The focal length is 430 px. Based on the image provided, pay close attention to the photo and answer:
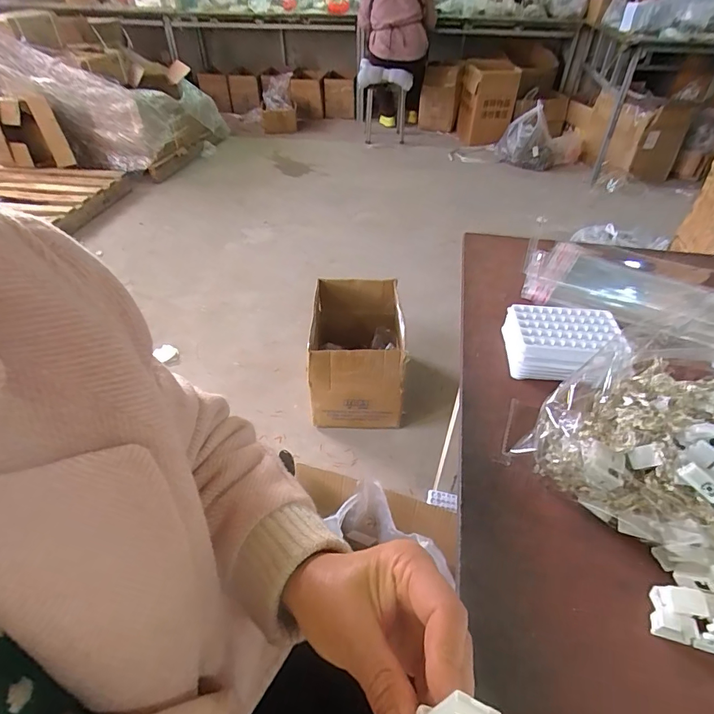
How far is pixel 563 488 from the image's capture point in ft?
1.276

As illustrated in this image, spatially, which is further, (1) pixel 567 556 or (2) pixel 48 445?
(1) pixel 567 556

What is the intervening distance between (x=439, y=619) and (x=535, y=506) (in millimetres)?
230

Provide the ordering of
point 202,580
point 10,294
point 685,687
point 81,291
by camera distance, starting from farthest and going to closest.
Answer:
point 685,687 > point 202,580 > point 81,291 > point 10,294

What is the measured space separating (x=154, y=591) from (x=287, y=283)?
5.819 ft

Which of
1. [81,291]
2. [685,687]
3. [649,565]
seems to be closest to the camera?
[81,291]

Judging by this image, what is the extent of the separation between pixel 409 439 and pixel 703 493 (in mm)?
1046

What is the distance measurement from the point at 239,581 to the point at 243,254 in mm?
2040

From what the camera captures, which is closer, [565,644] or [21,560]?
[21,560]

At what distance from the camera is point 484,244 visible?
2.503 ft

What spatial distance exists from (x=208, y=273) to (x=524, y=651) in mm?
2036

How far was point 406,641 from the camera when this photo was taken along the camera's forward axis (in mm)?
231

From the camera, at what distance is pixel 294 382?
1.526 meters

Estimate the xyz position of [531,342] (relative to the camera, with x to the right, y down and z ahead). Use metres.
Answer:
(0.204, -0.017, 0.503)

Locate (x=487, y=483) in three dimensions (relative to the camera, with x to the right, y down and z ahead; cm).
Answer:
(12.5, 12.1, 41.2)

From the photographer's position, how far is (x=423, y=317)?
176.1 centimetres

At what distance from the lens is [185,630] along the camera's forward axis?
239 mm

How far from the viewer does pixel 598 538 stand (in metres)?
0.370

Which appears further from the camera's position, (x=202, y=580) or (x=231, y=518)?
(x=231, y=518)

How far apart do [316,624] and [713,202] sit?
1.570 m

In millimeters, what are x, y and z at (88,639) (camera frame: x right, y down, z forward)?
(-117, 124, 188)

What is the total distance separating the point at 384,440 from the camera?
1.351 m

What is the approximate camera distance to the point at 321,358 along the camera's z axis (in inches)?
45.82
